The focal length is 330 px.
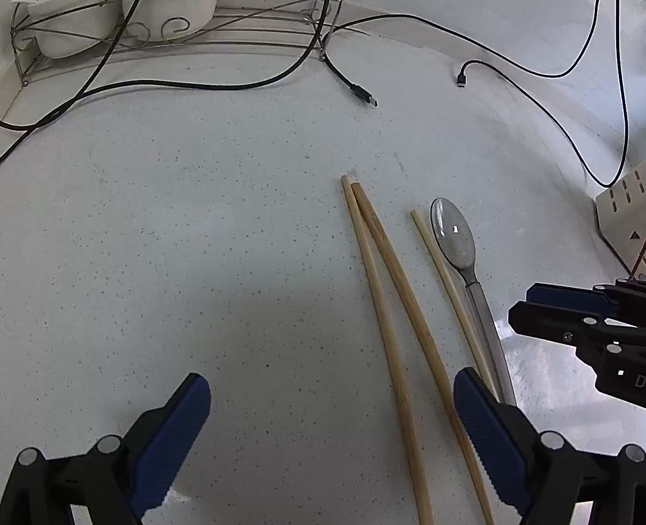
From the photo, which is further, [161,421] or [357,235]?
[357,235]

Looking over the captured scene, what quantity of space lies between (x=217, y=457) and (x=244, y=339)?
58 mm

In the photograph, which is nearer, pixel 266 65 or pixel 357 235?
pixel 357 235

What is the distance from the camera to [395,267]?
18.6cm

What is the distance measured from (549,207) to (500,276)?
0.449ft

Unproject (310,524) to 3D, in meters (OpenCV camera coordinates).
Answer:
(-0.007, 0.123, 0.119)

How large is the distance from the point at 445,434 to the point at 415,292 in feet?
0.28

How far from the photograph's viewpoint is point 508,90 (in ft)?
1.25

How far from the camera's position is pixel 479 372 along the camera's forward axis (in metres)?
0.18

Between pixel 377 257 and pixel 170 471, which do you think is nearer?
pixel 170 471

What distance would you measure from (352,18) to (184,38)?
0.20 metres

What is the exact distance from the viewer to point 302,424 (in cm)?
14.0

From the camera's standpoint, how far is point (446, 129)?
27.3 cm

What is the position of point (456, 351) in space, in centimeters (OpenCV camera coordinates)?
(7.9, 5.2, 17.7)

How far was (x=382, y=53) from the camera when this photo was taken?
31.2cm

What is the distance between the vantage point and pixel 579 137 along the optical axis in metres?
0.42

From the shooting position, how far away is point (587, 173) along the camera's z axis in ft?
1.18
